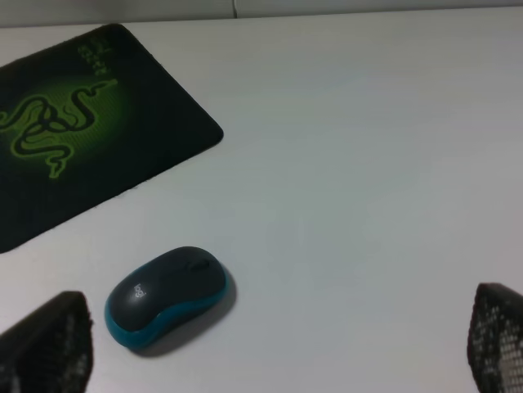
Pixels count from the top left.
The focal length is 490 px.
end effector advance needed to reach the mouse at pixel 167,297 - 0.22 metres.
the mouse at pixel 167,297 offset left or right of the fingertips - Left 0.07 metres.
